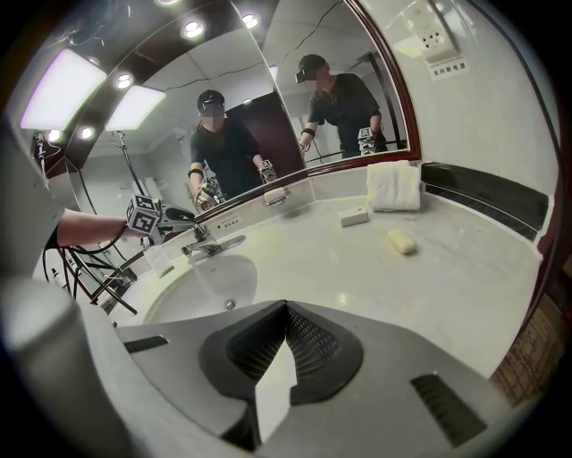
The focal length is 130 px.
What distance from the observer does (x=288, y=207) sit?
53.4 centimetres

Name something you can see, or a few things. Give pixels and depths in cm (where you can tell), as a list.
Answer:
- glowing light panel [63, 90]
- faucet [214, 247]: 46.1 cm

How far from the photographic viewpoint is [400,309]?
0.12 meters

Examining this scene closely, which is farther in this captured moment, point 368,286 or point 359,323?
point 368,286

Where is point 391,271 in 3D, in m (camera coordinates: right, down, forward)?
(0.158, 0.060, 0.170)

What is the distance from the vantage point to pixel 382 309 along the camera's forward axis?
0.14 meters

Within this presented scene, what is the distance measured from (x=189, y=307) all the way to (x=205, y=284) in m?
0.11

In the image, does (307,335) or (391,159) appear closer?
(307,335)

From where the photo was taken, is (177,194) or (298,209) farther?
(177,194)

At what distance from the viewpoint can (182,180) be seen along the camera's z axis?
156.3 cm

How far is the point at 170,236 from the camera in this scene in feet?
1.69

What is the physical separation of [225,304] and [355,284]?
1.550 ft

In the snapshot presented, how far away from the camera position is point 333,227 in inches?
13.13

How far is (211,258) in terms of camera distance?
1.415ft

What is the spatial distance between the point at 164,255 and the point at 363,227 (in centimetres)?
73.5

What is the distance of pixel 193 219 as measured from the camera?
398mm

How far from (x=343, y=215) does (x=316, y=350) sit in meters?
0.30

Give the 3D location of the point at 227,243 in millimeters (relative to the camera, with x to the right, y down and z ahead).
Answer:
(-230, 44, 485)
